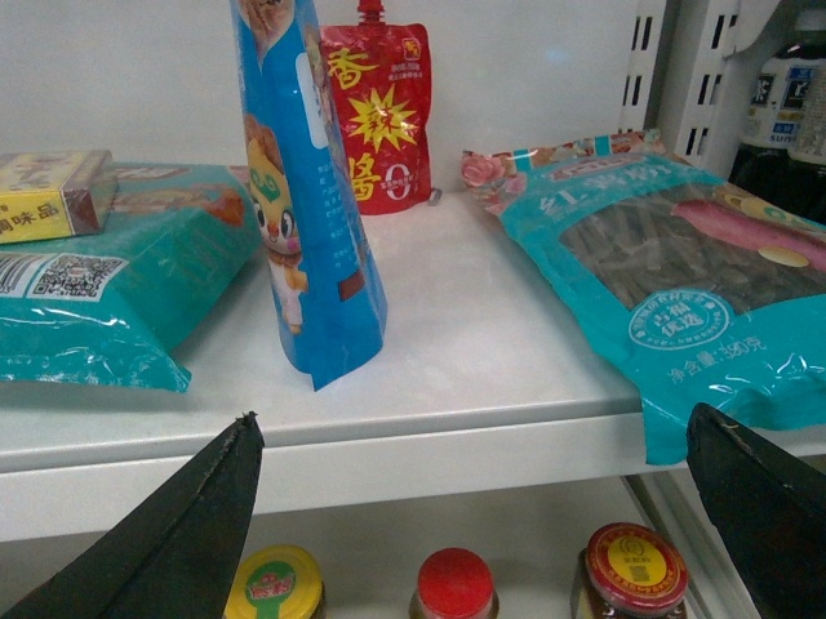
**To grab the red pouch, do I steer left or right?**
Left.

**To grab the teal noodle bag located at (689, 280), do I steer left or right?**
Right.

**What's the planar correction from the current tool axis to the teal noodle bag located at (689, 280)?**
Right by 0.123 m, then down by 0.040 m.

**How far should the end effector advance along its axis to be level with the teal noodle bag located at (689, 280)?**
0.154 m.

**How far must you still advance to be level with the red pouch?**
0.391 m.

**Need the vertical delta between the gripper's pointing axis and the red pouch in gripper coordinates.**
Up by 0.044 m.

